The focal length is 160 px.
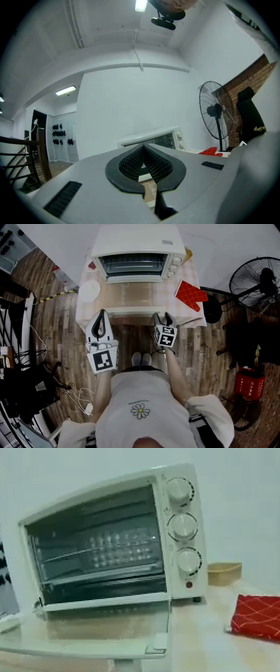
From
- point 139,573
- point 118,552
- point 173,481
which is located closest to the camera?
point 173,481

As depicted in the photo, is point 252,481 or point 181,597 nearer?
point 181,597

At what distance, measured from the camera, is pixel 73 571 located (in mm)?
523

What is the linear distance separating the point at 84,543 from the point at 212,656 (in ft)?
1.83

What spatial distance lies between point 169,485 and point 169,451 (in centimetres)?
48.8

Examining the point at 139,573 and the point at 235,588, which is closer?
the point at 139,573

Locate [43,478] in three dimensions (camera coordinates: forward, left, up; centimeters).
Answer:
(75.6, 49.1, 45.0)

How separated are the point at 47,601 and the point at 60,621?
0.09 metres

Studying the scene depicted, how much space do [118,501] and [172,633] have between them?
11.46 inches

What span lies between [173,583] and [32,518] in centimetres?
35.5

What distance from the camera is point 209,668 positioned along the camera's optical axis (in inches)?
4.98

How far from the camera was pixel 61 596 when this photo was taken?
39.6 cm

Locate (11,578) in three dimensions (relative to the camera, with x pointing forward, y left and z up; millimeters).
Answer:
(856, 810, -78)

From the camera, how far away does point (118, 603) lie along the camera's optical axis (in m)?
0.33

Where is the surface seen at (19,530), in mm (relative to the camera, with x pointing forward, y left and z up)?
(352, 297, 86)

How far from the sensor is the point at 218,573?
415mm

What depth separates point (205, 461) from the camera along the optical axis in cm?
61.1

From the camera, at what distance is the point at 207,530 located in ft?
2.08

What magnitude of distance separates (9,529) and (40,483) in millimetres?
347

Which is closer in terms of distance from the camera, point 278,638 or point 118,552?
point 278,638

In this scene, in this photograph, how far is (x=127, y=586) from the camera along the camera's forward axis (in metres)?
0.38

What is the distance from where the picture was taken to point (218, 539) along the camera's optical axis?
2.063ft

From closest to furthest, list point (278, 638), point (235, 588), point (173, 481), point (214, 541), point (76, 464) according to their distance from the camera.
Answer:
point (278, 638), point (173, 481), point (235, 588), point (214, 541), point (76, 464)
